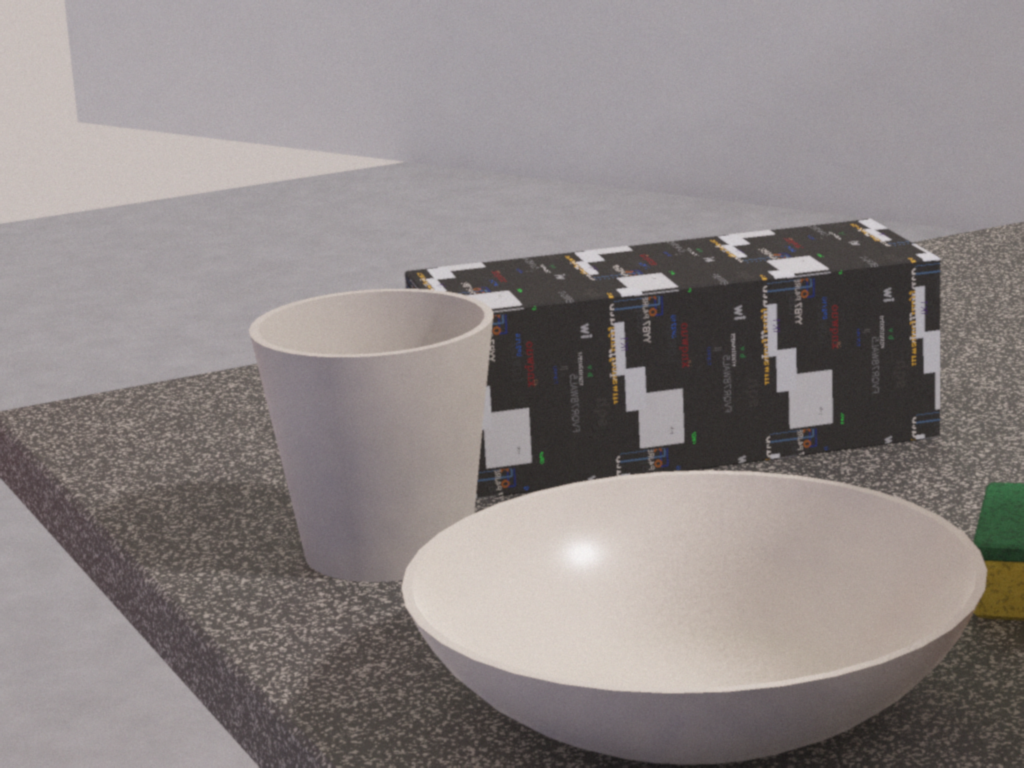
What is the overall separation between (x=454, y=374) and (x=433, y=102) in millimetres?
4689

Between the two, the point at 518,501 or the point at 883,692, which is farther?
the point at 518,501

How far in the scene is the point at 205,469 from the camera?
3.090 feet

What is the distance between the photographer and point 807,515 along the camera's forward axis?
76.4 cm

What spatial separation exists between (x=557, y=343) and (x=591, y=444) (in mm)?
43

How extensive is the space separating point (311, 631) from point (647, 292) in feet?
0.640

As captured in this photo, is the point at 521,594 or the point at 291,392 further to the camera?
the point at 291,392

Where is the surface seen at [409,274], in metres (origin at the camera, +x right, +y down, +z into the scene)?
(-0.040, -0.043, 0.927)

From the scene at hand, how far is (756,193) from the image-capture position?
4941mm

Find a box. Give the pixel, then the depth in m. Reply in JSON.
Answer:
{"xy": [702, 352], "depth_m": 0.897}

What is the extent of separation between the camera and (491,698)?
65.8cm

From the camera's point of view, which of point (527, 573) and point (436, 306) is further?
point (436, 306)

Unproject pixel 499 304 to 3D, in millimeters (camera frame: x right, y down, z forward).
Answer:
(-5, -30, 878)

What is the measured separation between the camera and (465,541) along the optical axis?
0.743 m

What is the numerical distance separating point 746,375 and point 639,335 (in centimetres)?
4.7

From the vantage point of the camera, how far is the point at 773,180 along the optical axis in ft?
16.092

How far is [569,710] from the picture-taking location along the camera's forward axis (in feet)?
2.080

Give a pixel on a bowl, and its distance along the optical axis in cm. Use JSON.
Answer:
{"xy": [695, 609], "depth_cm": 76.0}

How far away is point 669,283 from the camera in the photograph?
0.893 meters
